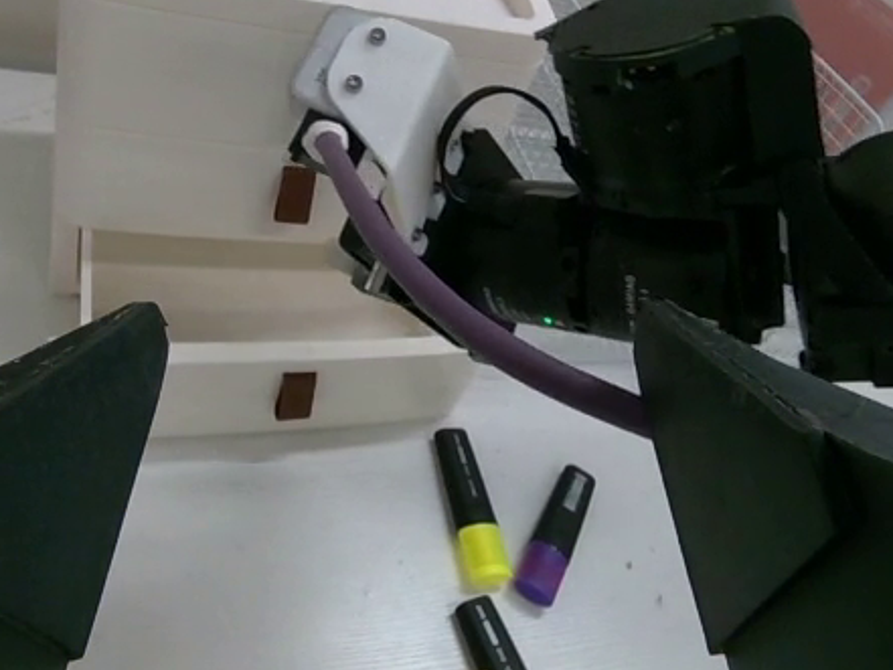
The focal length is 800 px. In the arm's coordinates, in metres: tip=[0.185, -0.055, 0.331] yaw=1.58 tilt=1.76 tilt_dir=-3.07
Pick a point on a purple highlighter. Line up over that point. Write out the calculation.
Purple highlighter: at (547, 555)
Spot straight below the gripper: below the image
Offset right in the image ≈ 0.185 m
Offset up in the image ≈ 0.139 m
Image right, in the arm's axes = (cos(yaw), sin(yaw)) = (cos(1.58), sin(1.58)) = (-0.009, 1.000)
Image up, in the arm's axes = (-sin(yaw), cos(yaw)) = (-1.000, -0.009)
Move = offset right · image right + offset up · image up = 0.185 · (-0.009, 1.000) + 0.139 · (-1.000, -0.009) = (-0.141, 0.184) m
Target = tip + move = (0.185, -0.055) + (-0.141, 0.184) = (0.044, 0.129) m
Length of the move = √((-0.141)² + 0.184²) = 0.232 m
Lined up before moving (within 0.02 m)? 0.232 ≥ 0.02, so no
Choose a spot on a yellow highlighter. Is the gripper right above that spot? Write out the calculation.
Yellow highlighter: at (484, 559)
Spot straight below the gripper: below the image
Offset right in the image ≈ 0.145 m
Offset up in the image ≈ 0.132 m
Image right, in the arm's axes = (cos(yaw), sin(yaw)) = (cos(1.58), sin(1.58)) = (-0.009, 1.000)
Image up, in the arm's axes = (-sin(yaw), cos(yaw)) = (-1.000, -0.009)
Move = offset right · image right + offset up · image up = 0.145 · (-0.009, 1.000) + 0.132 · (-1.000, -0.009) = (-0.133, 0.144) m
Target = tip + move = (0.185, -0.055) + (-0.133, 0.144) = (0.052, 0.089) m
Length of the move = √((-0.133)² + 0.144²) = 0.196 m
Lined up (within 0.02 m)? 0.196 ≥ 0.02, so no
